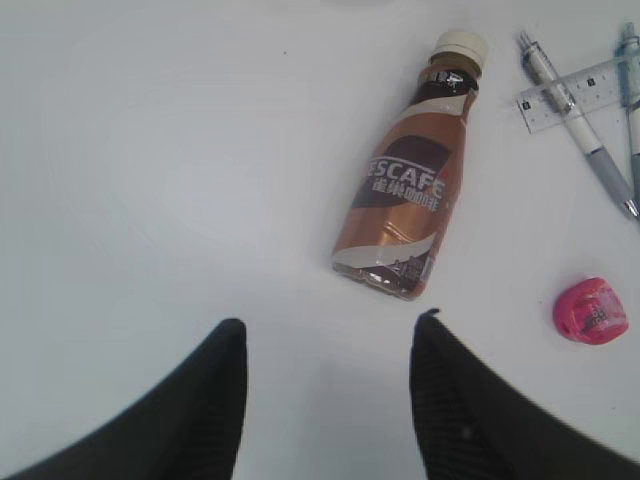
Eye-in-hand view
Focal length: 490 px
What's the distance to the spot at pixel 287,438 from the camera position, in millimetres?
It's 304 mm away.

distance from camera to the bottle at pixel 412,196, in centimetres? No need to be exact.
Close to 27 cm.

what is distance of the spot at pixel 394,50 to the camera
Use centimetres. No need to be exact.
Estimated at 34 cm.

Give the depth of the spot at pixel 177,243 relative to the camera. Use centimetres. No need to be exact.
Estimated at 31 cm.

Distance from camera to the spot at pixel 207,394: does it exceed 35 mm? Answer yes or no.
yes

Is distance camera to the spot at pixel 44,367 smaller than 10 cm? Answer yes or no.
no

